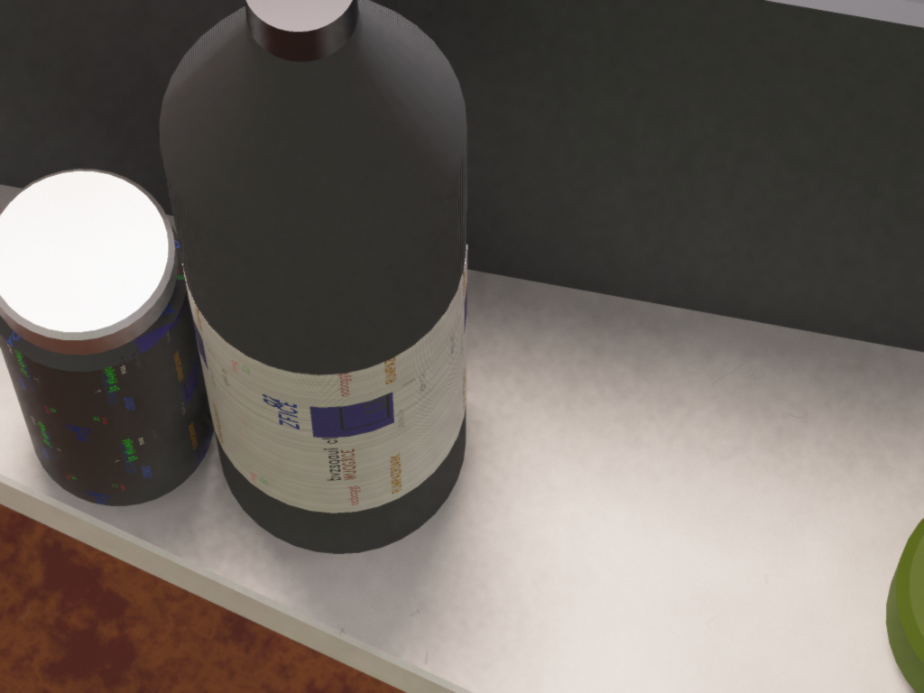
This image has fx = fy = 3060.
Q1. Measure how far the bottle at pixel column 325, row 263 and the jar at pixel column 101, row 337 are from each other.
Options: 7.4 cm | 11.9 cm
A1. 11.9 cm

Q2. camera to the bottle at pixel column 325, row 263 distance pls
Options: 155.3 cm | 281.4 cm | 510.0 cm | 85.7 cm
A2. 85.7 cm

Q3. Please report the distance between the lens and the spot at pixel column 594, row 189.
Options: 72.2 cm | 103.6 cm
A3. 103.6 cm

Q4. Distance to the spot at pixel column 56, row 542 exceeds distance to the spot at pixel column 65, row 517 by how much?
Options: 80.4 cm | 36.8 cm
A4. 80.4 cm

